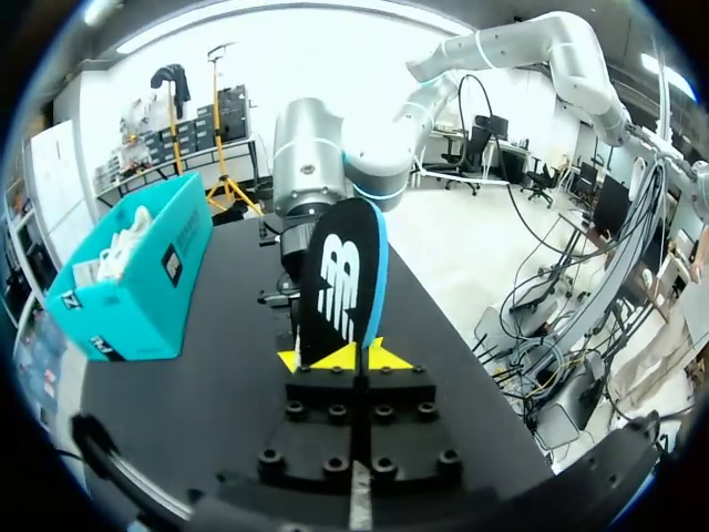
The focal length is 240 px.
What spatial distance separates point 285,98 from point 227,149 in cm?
96.9

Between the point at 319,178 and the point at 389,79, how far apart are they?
324.5 cm

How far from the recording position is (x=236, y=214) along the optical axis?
2.096 m

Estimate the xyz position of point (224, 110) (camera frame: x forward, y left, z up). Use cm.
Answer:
(177.4, 142.7, 159.4)

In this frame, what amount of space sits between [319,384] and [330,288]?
0.075 meters

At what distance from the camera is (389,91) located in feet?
8.375

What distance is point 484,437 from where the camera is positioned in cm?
18.5

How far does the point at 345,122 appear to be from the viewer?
306mm

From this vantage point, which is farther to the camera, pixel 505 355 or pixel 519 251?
pixel 519 251

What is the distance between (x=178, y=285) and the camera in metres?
0.302

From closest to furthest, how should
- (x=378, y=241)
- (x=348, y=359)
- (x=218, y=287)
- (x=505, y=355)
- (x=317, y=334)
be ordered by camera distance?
(x=348, y=359)
(x=378, y=241)
(x=317, y=334)
(x=218, y=287)
(x=505, y=355)

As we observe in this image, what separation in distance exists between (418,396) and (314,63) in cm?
318.8

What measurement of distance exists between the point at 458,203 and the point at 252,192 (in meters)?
2.483

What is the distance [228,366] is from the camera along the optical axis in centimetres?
25.4

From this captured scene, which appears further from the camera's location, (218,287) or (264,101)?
(264,101)

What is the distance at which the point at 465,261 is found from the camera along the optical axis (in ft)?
5.686

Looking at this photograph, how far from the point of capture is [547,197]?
121.74 inches

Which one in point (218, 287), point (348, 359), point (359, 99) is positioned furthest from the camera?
point (359, 99)

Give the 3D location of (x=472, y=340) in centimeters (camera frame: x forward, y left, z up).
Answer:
(104.4, -57.8, -40.7)

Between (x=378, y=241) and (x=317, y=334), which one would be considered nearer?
(x=378, y=241)

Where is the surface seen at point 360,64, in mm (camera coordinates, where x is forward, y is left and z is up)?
(2205, -16, 2514)

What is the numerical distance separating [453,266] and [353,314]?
170.7 centimetres

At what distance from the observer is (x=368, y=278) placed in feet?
0.402
